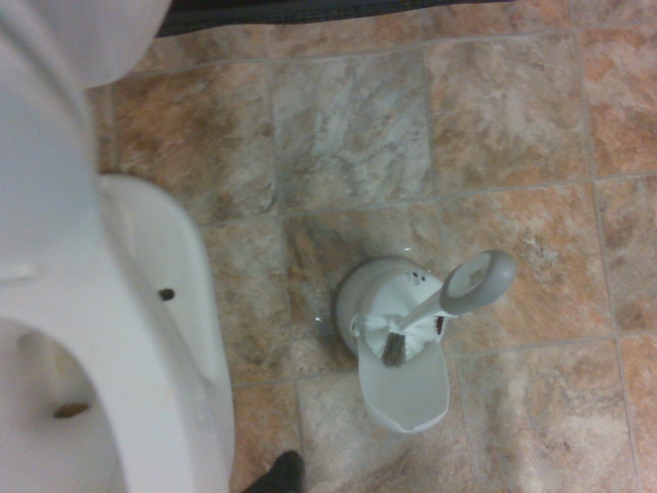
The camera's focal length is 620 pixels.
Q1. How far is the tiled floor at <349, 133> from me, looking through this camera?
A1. I'd estimate 0.82 m.

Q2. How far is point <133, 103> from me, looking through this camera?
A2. I'd estimate 0.82 m.

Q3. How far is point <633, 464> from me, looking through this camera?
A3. I'd estimate 0.78 m.

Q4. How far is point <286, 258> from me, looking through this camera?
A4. I'd estimate 0.80 m.

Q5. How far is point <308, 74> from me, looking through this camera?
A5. I'd estimate 0.83 m.

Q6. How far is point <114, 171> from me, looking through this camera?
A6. I'd estimate 0.81 m.

